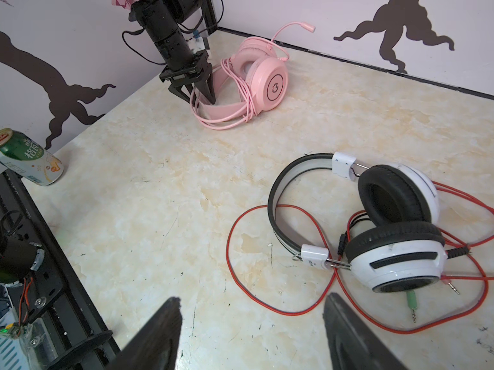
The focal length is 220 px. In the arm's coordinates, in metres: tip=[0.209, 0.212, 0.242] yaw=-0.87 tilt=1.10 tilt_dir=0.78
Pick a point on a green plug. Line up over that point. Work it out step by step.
Green plug: pixel (411, 298)
Spot straight below the gripper: (279, 334)
Offset right in the image ≈ 0.170 m
Offset up in the image ≈ 0.031 m
Image right, in the arm's axes = (cos(yaw), sin(yaw)) = (cos(-0.87), sin(-0.87)) = (0.645, -0.764)
Image up, in the arm's axes = (-sin(yaw), cos(yaw)) = (0.764, 0.645)
Move = offset right * image right + offset up * image up = 0.170 * (0.645, -0.764) + 0.031 * (0.764, 0.645) = (0.133, -0.110) m
Target = tip + move = (0.209, 0.212) + (0.133, -0.110) = (0.342, 0.102) m
Distance to move = sqrt(0.133^2 + (-0.110)^2) = 0.173 m
Lined up before moving (within 0.02 m)? 0.173 >= 0.02, so no
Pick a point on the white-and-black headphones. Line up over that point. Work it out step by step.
White-and-black headphones: pixel (396, 255)
Spot straight below the gripper: (279, 334)
Offset right in the image ≈ 0.130 m
Offset up in the image ≈ 0.056 m
Image right, in the arm's axes = (cos(yaw), sin(yaw)) = (cos(-0.87), sin(-0.87)) = (0.645, -0.764)
Image up, in the arm's axes = (-sin(yaw), cos(yaw)) = (0.764, 0.645)
Move = offset right * image right + offset up * image up = 0.130 * (0.645, -0.764) + 0.056 * (0.764, 0.645) = (0.127, -0.063) m
Target = tip + move = (0.209, 0.212) + (0.127, -0.063) = (0.336, 0.149) m
Distance to move = sqrt(0.127^2 + (-0.063)^2) = 0.142 m
Lined up before moving (within 0.02 m)? 0.142 >= 0.02, so no
